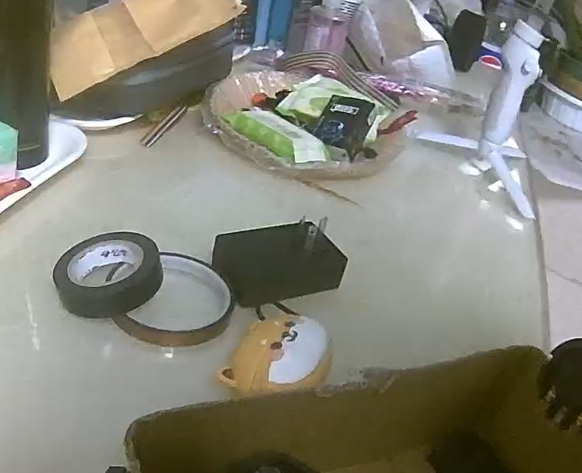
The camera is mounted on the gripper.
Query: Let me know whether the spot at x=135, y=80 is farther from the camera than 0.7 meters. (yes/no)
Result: no
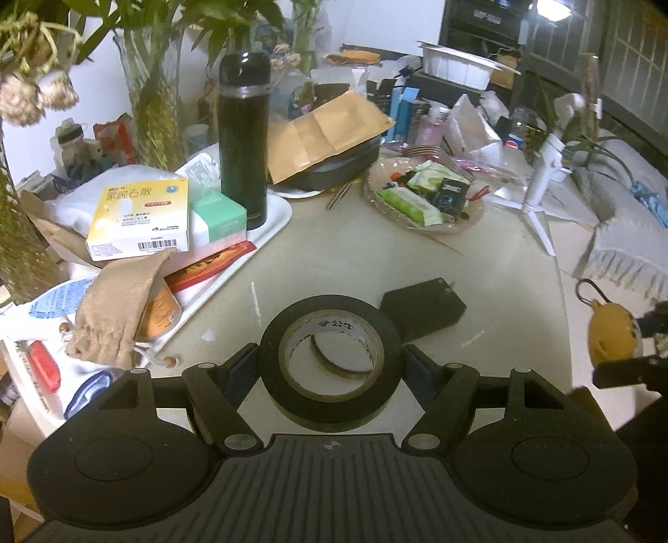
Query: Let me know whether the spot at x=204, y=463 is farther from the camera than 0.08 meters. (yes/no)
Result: no
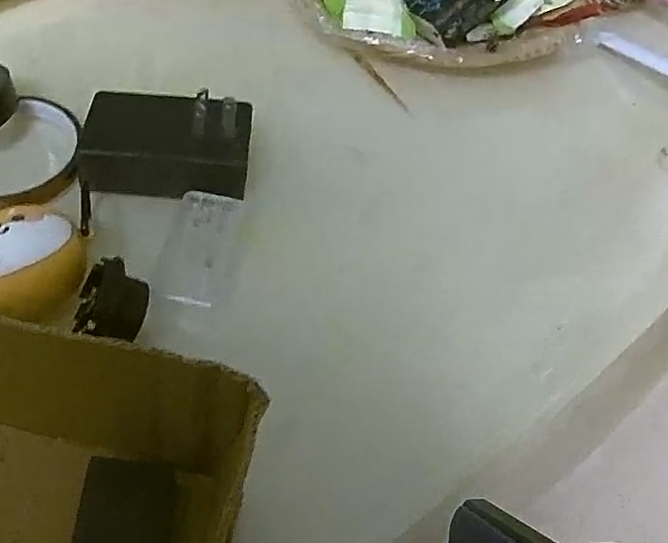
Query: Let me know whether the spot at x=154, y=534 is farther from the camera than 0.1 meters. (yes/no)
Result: yes
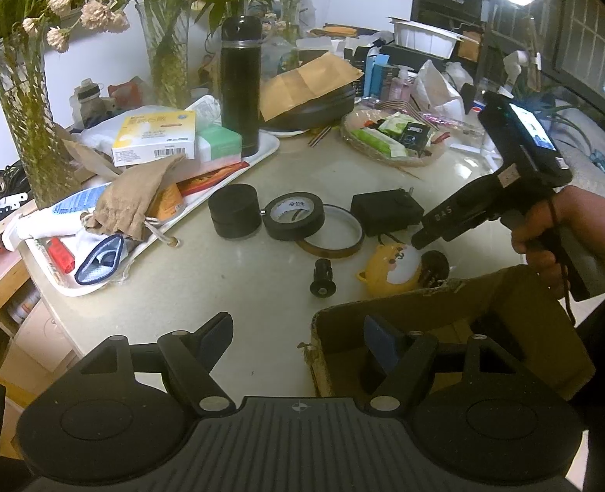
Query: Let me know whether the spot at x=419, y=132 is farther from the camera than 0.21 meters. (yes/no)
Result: yes
